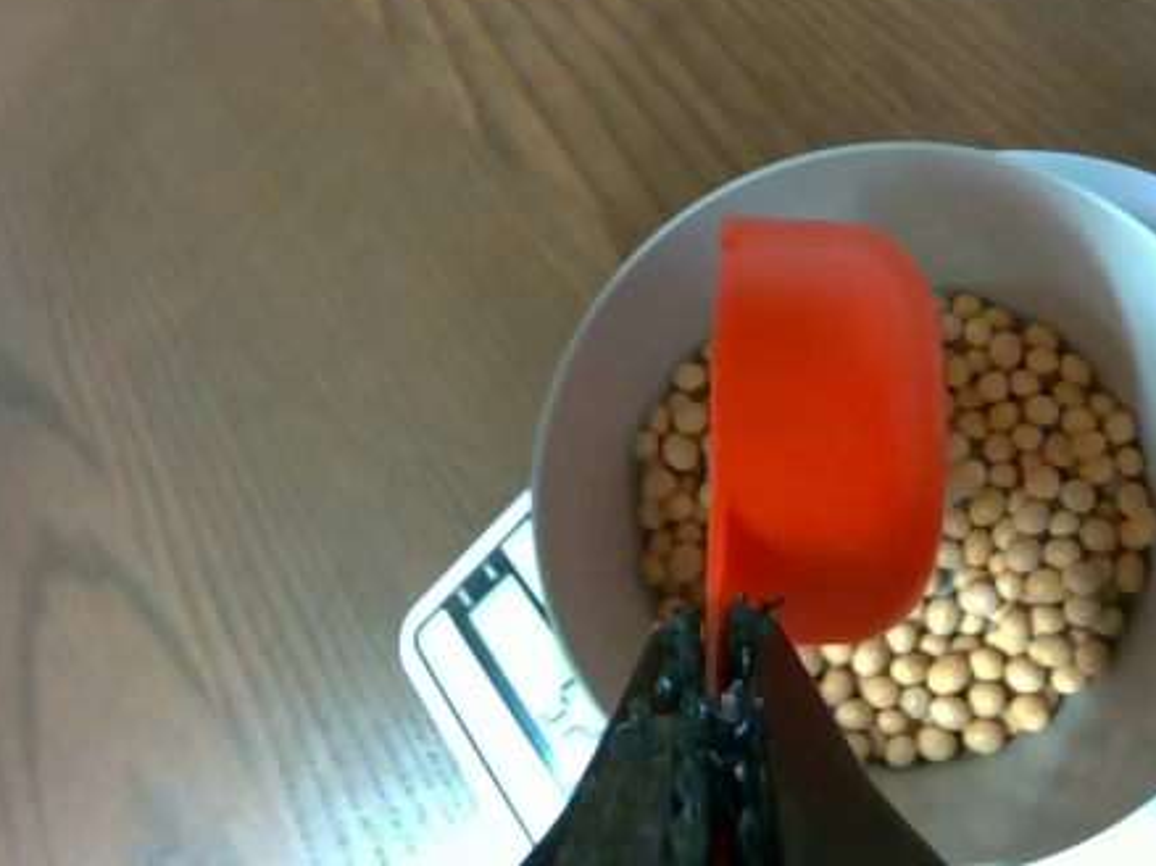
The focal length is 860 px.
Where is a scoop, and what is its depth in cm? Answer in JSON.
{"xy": [825, 338], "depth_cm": 10.7}
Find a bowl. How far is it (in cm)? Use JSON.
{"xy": [1020, 238], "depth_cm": 16.3}
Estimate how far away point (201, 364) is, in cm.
30.3
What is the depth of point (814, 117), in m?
0.255
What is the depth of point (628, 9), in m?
0.288
